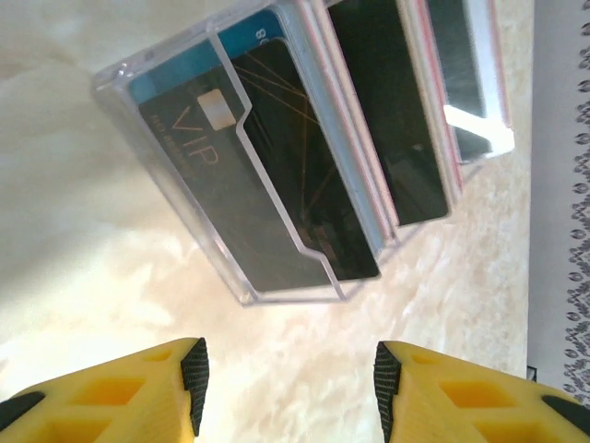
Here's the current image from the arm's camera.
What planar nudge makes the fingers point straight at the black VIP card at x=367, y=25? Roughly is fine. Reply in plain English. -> Just 1 in to the right and 3 in up.
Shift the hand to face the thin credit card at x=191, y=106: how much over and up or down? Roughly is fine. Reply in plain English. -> 1 in to the left and 2 in up to line up with the thin credit card at x=191, y=106.
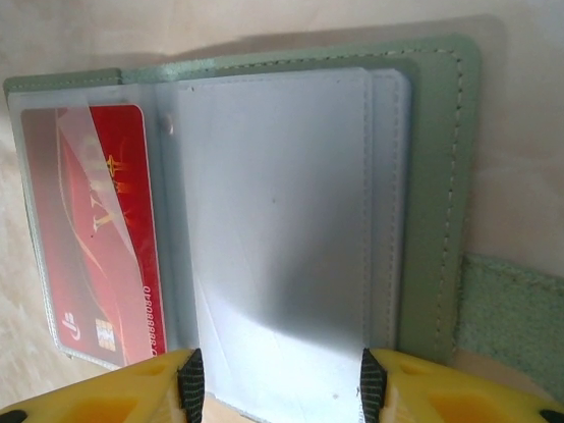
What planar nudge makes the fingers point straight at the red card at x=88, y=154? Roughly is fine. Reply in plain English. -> Just 2 in to the left and 1 in up.
